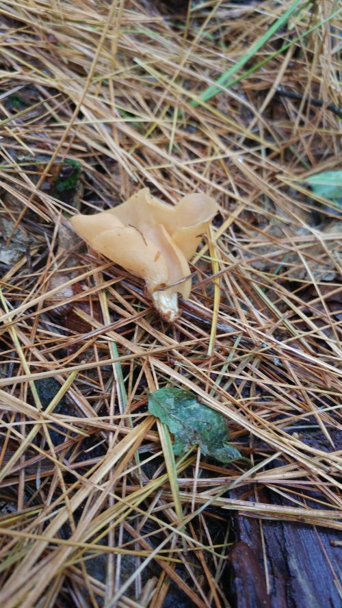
Between the green leaf at pixel (192, 423) and the mushroom at pixel (152, 241), the one more in the foreground is the green leaf.
The green leaf at pixel (192, 423) and the mushroom at pixel (152, 241) are 8 centimetres apart.
